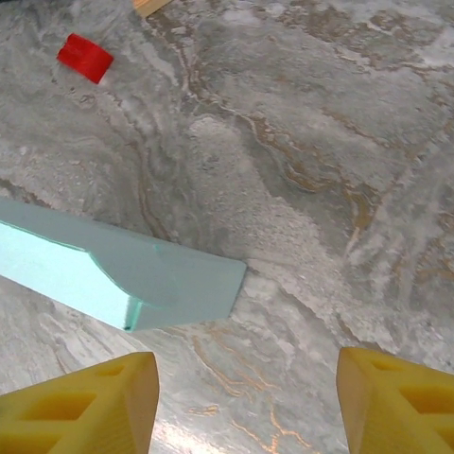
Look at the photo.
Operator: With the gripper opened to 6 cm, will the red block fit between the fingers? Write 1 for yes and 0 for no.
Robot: 1
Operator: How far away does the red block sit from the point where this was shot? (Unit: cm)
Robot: 36.0 cm
